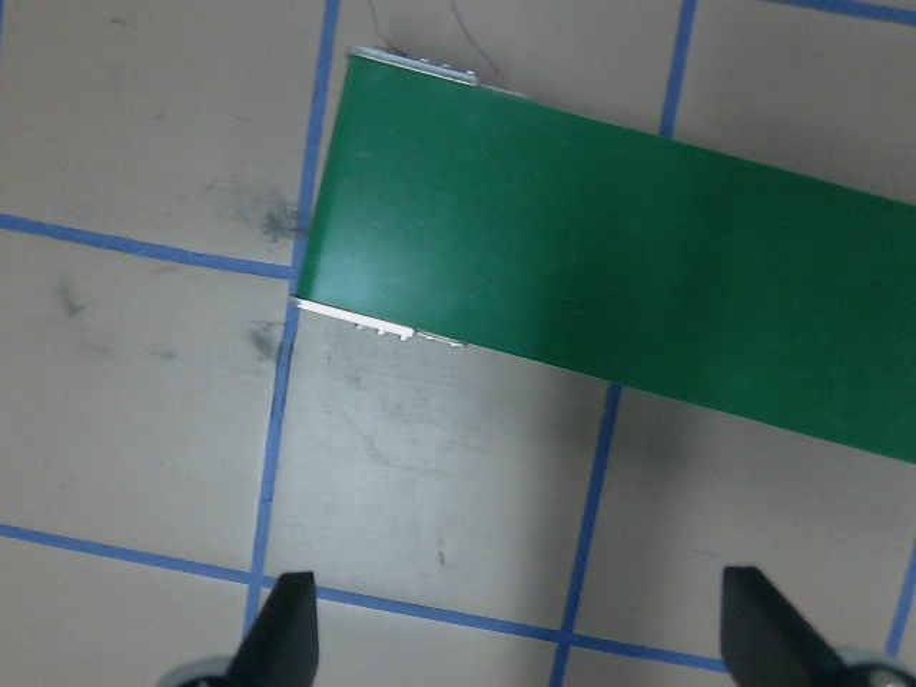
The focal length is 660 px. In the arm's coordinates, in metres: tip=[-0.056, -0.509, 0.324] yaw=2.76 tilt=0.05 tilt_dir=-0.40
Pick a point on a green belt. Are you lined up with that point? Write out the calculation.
Green belt: pixel (488, 218)
Where the gripper would land: (502, 377)
Error right in the image ≈ -0.008 m
Error up in the image ≈ 0.110 m
Image right, in the arm's axes = (cos(yaw), sin(yaw)) = (cos(2.76), sin(2.76)) = (-0.928, 0.372)
Image up, in the arm's axes = (-sin(yaw), cos(yaw)) = (-0.372, -0.928)
Move = error right × image right + error up × image up = -0.008 × (-0.928, 0.372) + 0.110 × (-0.372, -0.928) = (-0.033, -0.105) m
New position = tip + move = (-0.056, -0.509) + (-0.033, -0.105) = (-0.089, -0.614) m
Distance to move = √((-0.033)² + (-0.105)²) = 0.110 m
Lined up (within 0.02 m)? 0.110 ≥ 0.02, so no
